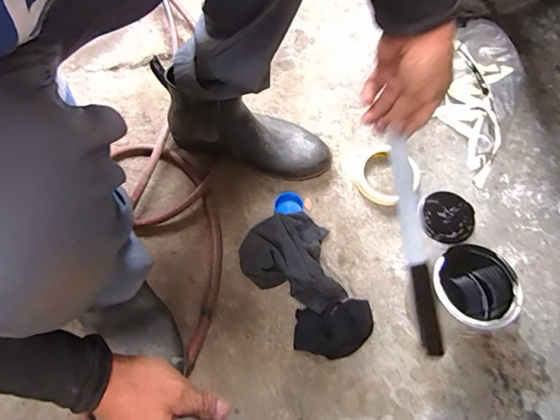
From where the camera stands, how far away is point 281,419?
52.5 cm

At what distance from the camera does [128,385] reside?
1.099ft

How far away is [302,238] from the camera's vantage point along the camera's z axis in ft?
1.98

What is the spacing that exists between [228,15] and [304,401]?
18.81 inches

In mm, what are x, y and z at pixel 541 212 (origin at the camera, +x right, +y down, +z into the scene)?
(400, 2, 656)

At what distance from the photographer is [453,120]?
701 millimetres

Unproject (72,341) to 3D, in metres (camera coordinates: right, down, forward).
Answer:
(-0.173, 0.109, 0.335)

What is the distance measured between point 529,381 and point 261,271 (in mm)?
372

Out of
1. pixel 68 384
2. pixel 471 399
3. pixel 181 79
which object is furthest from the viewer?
pixel 471 399

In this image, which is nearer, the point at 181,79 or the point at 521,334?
the point at 181,79

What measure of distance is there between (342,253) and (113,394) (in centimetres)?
37.5

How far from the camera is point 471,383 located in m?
0.56

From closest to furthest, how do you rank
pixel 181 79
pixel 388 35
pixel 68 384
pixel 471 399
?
pixel 68 384 → pixel 388 35 → pixel 181 79 → pixel 471 399

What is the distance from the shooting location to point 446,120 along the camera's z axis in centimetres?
70.6

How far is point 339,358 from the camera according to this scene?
0.56 metres

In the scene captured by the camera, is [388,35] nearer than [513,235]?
Yes

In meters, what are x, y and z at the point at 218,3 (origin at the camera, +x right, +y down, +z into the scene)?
(-0.069, -0.233, 0.443)

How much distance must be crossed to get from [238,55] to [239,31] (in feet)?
0.09

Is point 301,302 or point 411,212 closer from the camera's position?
point 411,212

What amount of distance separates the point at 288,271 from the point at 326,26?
0.50 metres

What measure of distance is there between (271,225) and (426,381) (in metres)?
0.28

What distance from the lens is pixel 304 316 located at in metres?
0.57

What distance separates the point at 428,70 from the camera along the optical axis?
388 millimetres
